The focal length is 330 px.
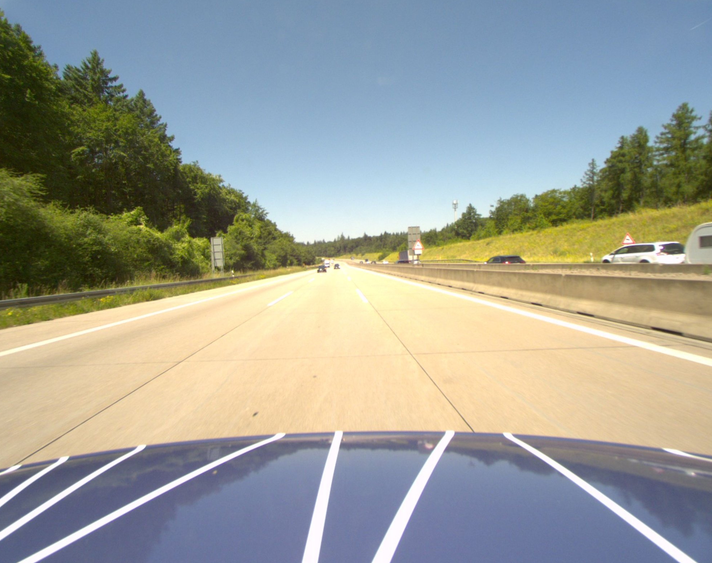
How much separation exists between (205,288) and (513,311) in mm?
20349

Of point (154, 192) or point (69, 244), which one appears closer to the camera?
point (69, 244)

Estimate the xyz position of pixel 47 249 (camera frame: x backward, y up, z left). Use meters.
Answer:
(-15.66, 1.60, 15.58)

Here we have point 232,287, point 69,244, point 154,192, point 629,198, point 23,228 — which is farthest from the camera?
point 629,198

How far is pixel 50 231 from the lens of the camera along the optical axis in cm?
1531

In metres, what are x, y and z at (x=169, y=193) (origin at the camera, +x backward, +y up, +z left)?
(-58.23, 16.30, 34.54)

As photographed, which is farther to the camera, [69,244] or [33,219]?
[69,244]

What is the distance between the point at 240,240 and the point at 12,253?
122 feet

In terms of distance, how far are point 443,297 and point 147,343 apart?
11.2 m

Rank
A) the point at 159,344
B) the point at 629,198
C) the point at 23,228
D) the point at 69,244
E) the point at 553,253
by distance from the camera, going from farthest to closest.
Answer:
the point at 629,198
the point at 553,253
the point at 69,244
the point at 23,228
the point at 159,344

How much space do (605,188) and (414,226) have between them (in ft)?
233

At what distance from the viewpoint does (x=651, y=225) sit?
121 feet

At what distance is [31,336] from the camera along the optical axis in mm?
8369

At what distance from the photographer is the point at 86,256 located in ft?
57.4

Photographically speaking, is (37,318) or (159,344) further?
(37,318)

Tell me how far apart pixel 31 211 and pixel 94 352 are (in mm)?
11083

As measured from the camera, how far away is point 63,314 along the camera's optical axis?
37.1 feet

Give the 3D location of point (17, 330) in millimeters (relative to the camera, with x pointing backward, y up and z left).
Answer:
(-9366, -1451, 10173)

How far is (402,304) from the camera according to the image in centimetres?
1251

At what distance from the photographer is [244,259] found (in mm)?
50839

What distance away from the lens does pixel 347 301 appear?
13.9 m

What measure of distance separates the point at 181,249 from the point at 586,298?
1099 inches

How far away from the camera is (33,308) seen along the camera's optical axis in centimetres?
1043
